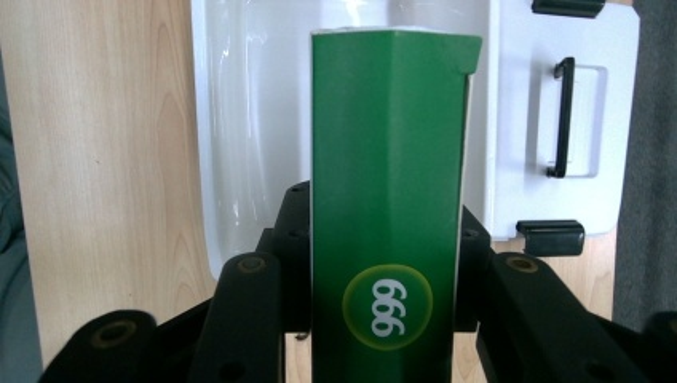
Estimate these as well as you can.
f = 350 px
green box (x, y): (x=387, y=198)
the spot at (x=53, y=313) vs the spot at (x=288, y=256) closest: spot at (x=288, y=256)
the spot at (x=631, y=78) observed depth (cm): 34
